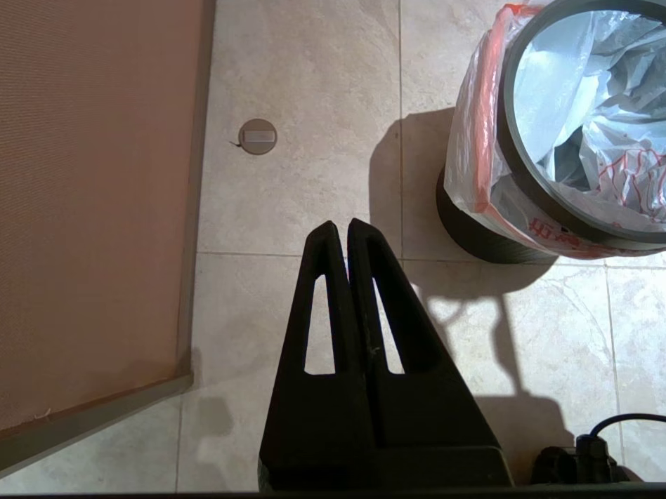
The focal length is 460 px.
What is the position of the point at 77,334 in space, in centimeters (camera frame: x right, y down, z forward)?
(-19.9, 6.6, 34.1)

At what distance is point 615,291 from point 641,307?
42mm

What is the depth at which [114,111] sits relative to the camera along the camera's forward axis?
0.390 meters

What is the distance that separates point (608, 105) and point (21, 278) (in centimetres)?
57.3

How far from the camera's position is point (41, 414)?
12.06 inches

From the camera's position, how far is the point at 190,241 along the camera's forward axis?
2.051 feet

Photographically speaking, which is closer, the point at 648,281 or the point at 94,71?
the point at 94,71

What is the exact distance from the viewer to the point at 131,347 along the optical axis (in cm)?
44.8

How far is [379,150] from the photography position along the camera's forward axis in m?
0.702

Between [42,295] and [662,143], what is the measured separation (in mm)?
595

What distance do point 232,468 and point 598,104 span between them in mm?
621

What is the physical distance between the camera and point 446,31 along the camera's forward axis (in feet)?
2.464

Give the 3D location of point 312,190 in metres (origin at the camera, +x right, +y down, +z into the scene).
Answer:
(-0.032, -0.087, 0.683)

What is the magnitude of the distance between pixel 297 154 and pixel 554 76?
35.4cm

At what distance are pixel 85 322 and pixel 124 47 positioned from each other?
24.9cm

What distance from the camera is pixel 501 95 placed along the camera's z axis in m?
0.423

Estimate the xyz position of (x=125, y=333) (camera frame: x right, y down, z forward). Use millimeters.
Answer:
(-203, 82, 432)

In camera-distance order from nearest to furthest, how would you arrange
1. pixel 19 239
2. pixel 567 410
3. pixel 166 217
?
pixel 19 239 → pixel 166 217 → pixel 567 410

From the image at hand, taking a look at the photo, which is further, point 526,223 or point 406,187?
point 406,187

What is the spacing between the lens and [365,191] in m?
0.688

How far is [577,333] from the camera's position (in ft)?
2.221

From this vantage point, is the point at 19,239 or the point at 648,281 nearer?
the point at 19,239

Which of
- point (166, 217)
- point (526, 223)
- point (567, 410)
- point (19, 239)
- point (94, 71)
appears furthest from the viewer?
point (567, 410)
